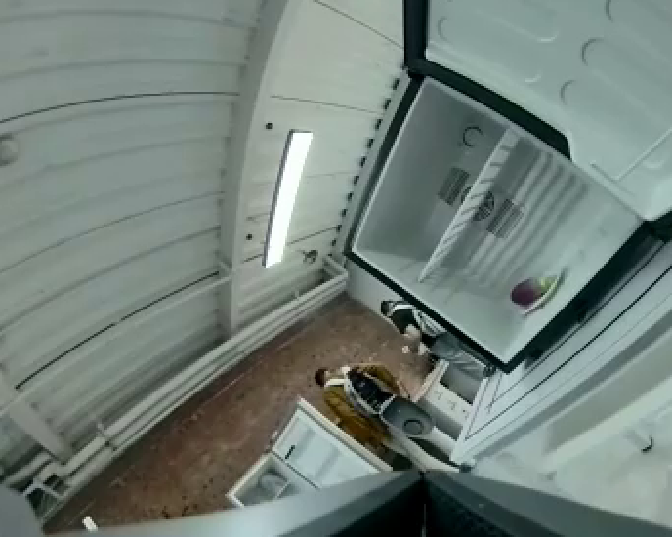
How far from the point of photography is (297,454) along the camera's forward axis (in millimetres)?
1970

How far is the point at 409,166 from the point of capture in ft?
1.99

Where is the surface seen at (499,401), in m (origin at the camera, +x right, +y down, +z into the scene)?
(0.357, 0.295, 0.544)

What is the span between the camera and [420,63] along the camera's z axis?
1.351 ft

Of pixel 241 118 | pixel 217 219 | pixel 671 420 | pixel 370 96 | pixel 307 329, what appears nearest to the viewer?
pixel 671 420

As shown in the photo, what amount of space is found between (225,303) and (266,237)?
3.055 feet

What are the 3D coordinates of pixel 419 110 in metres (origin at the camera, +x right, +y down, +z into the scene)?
(0.133, -0.291, 0.508)

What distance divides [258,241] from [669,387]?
10.349 ft

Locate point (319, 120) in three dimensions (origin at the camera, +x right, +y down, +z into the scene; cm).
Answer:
(-19.7, -136.1, 275.8)

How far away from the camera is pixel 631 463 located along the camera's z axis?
60.0 centimetres

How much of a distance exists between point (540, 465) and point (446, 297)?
1.617ft

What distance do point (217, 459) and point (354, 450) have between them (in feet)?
5.06

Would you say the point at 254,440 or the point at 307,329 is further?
the point at 307,329

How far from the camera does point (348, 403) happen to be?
2.18 metres

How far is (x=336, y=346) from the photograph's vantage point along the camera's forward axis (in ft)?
12.44

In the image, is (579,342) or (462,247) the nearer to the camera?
(579,342)

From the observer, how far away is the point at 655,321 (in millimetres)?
230

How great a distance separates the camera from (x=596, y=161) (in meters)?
0.27

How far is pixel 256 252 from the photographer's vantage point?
3.17 m

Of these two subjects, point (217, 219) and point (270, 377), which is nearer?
point (217, 219)

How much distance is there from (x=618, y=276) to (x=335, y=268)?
4042mm

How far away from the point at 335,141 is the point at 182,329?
2374 millimetres

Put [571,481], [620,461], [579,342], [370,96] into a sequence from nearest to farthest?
[579,342] < [571,481] < [620,461] < [370,96]
